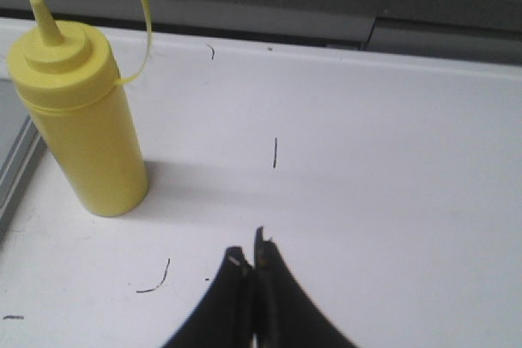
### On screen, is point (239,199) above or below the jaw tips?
above

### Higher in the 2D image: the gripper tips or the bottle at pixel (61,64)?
the bottle at pixel (61,64)

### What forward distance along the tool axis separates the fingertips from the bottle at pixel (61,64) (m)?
~0.148 metres

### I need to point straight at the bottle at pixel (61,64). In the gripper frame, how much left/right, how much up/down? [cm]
left 10.9 centimetres, then up 3.7 centimetres

